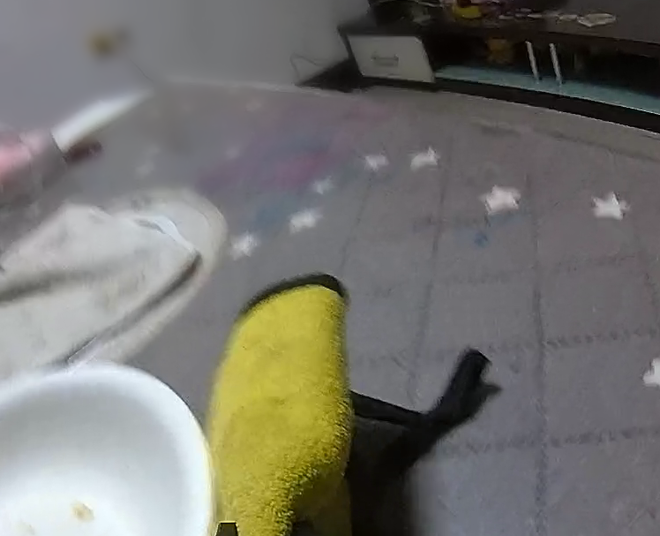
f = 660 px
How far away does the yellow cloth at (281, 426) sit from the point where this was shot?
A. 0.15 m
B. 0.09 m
A. 0.15 m
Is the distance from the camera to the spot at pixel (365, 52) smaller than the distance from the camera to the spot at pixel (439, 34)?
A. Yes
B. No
B. No
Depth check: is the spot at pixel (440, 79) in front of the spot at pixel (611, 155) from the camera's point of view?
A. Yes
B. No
B. No
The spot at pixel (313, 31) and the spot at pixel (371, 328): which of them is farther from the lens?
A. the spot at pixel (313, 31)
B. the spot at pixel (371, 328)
A. the spot at pixel (313, 31)
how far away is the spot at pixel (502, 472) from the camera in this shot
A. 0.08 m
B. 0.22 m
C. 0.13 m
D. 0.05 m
B. 0.22 m
